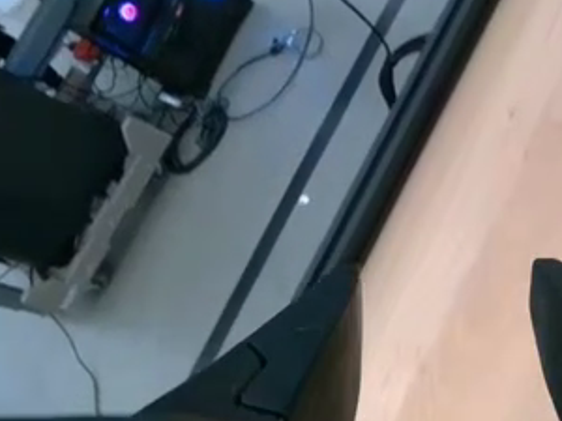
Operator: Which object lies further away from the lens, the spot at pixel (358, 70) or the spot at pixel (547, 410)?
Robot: spot at pixel (358, 70)
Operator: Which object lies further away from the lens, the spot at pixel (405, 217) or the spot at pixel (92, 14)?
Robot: spot at pixel (92, 14)
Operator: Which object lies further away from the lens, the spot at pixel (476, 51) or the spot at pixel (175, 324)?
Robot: spot at pixel (175, 324)
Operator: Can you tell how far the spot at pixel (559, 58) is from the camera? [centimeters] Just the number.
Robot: 28.7
